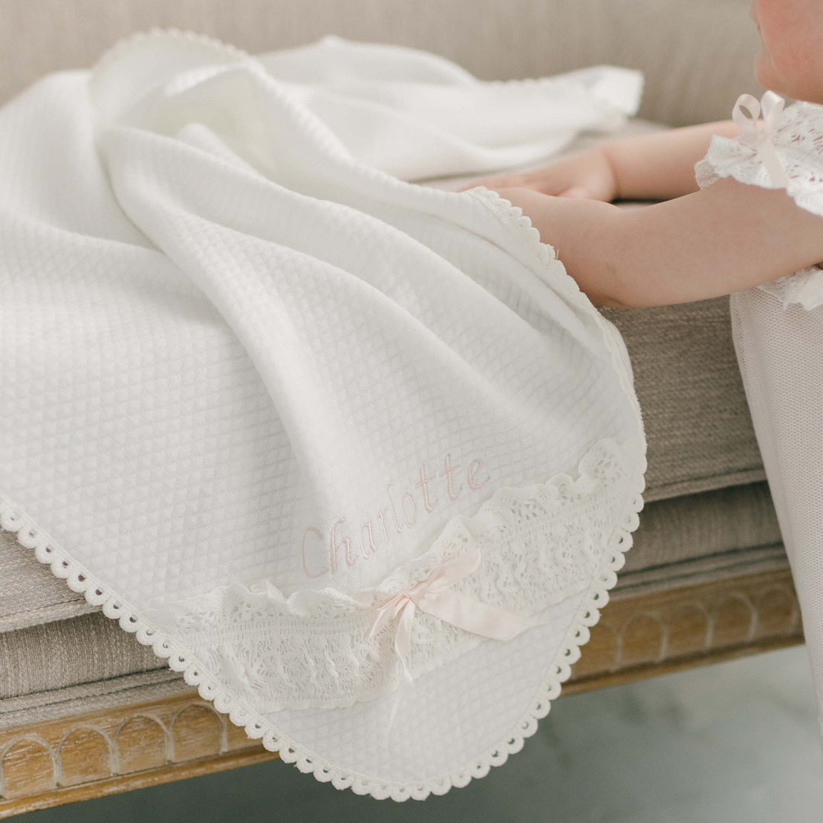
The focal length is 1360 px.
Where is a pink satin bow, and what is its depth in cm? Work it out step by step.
Pixel: (445, 610)
Edges: (366, 636), (538, 622)
Size in the image = √((538 − 366)² + (636 − 622)²) = 173 px
Physical size ≈ 9.5 cm
Distance from the camera = focal length × physical size ÷ size in the image = 1360 × 9.5 ÷ 173 = 74.7 cm
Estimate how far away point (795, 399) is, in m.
0.788
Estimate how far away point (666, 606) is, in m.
0.910
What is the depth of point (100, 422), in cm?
71.7
